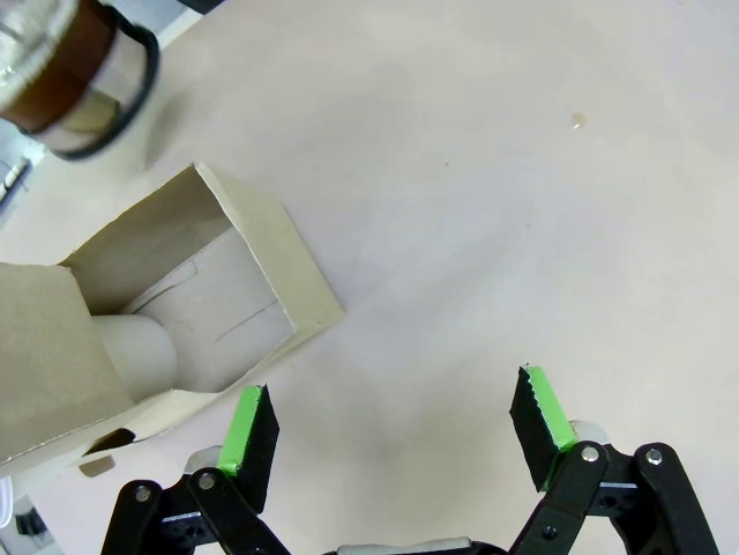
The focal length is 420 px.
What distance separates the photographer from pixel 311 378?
24.4cm

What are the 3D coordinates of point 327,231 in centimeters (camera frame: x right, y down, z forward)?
(-2.5, -3.1, 24.7)

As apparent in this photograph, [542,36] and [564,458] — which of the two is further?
[542,36]

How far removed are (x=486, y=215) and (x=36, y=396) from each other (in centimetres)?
23.6

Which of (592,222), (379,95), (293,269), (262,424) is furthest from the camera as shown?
(379,95)

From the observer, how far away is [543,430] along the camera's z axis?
10.5 centimetres

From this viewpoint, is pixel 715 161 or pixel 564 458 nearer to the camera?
pixel 564 458

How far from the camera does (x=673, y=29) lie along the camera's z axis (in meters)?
0.22

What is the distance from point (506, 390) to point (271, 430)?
0.15 m

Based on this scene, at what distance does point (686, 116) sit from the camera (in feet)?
0.70

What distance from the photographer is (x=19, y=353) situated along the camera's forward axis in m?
0.11

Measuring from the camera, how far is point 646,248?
217 millimetres

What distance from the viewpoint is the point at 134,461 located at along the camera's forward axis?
0.26 m

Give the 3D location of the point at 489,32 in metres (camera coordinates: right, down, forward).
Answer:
(0.080, -0.168, 0.238)

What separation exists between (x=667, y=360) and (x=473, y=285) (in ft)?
0.45

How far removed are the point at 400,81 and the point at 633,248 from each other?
0.586ft

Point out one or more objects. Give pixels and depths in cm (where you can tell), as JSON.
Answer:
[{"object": "cardboard carrier", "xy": [295, 260]}, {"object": "desk", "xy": [485, 174], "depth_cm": 23.5}]

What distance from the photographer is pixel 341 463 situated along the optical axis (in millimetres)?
239
